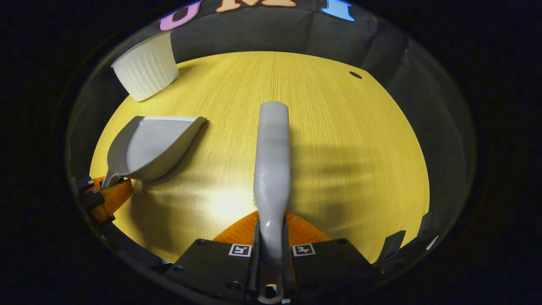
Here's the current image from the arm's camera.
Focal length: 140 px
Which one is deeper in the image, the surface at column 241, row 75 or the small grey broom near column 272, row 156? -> the surface at column 241, row 75
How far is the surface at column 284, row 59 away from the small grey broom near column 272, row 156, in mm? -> 486 millimetres
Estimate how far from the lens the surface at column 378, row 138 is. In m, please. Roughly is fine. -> 0.24 metres
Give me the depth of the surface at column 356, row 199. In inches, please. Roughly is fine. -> 7 inches
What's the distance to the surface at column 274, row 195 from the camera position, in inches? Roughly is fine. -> 4 inches
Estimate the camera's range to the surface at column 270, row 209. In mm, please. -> 105 millimetres
